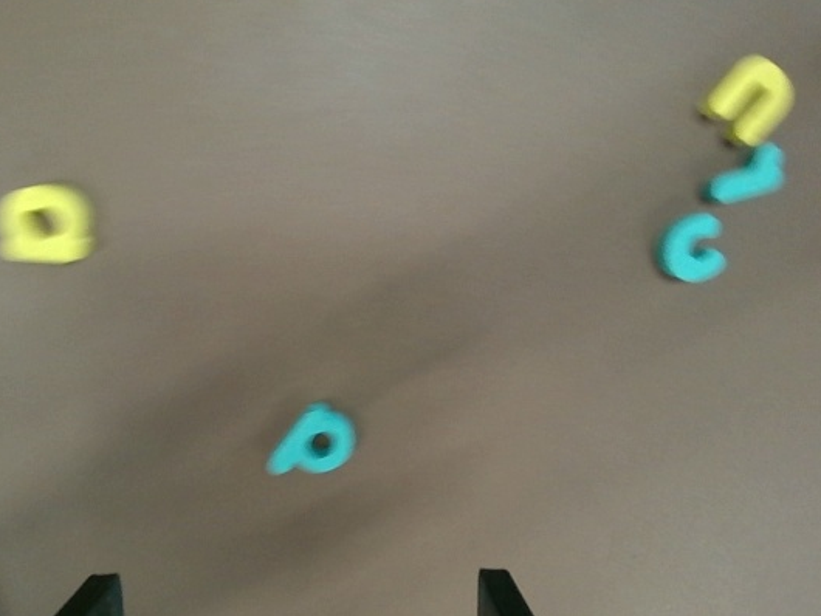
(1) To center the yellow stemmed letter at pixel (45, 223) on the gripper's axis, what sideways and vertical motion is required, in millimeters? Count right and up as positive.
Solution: -92, 104
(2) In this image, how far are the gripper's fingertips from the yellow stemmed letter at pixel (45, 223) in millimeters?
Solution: 149
